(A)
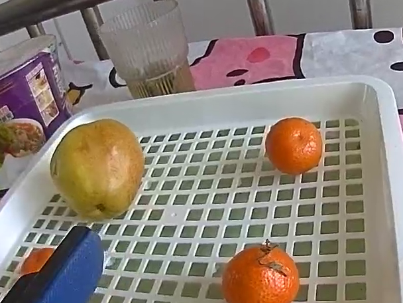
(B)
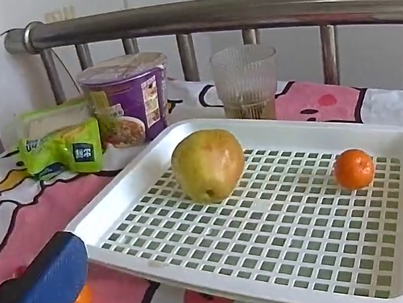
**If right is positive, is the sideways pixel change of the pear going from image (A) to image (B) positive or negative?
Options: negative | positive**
positive

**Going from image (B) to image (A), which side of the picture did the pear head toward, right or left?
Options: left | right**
left

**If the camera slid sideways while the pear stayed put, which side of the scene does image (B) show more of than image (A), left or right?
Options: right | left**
left

